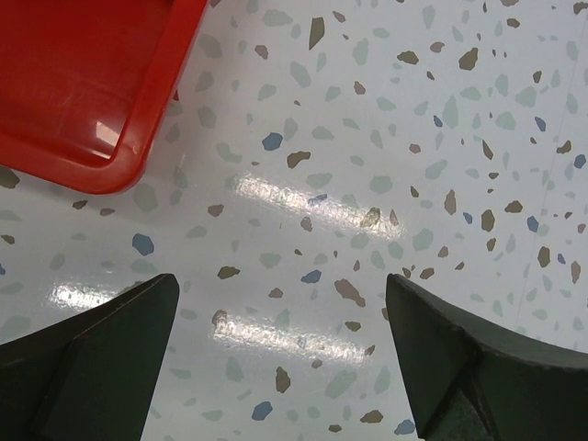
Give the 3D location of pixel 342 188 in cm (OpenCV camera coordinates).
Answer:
(3.2, -2.6, 27.3)

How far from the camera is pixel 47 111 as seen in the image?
22.0 centimetres

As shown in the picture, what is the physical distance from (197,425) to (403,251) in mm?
199

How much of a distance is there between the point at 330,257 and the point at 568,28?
31.2 cm

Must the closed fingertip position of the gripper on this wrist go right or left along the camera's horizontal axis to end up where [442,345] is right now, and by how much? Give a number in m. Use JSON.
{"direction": "right", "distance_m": 0.045}

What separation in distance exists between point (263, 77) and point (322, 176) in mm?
84

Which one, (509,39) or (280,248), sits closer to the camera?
(280,248)

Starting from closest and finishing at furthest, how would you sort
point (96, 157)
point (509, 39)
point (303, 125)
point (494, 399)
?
point (494, 399), point (96, 157), point (303, 125), point (509, 39)

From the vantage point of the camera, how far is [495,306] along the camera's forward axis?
0.311 m

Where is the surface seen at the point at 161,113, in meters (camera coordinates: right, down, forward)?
(-0.065, -0.052, 0.167)

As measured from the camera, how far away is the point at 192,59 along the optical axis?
245mm

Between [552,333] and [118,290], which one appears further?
[552,333]

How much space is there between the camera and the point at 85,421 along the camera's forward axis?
0.274 ft

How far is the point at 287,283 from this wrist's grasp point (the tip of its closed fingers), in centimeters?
11.7

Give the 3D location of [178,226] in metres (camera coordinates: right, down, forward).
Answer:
(-0.083, 0.002, 0.244)

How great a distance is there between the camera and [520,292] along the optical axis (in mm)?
317

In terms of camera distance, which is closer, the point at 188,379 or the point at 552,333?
the point at 188,379

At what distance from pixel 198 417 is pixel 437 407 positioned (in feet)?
0.673

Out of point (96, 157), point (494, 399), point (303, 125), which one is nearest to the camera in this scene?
point (494, 399)

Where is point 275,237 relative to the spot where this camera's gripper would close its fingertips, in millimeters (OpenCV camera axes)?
(-10, -14, 113)

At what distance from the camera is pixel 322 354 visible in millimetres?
270

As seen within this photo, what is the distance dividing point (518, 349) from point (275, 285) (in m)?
0.199

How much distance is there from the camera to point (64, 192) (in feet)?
0.742

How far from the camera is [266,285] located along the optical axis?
0.259 meters

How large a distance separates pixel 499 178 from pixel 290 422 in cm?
26.4

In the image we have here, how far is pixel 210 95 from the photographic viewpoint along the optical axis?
24.9 cm

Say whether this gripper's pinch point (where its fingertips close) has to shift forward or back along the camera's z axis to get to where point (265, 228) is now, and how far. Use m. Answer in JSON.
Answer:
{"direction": "forward", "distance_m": 0.111}
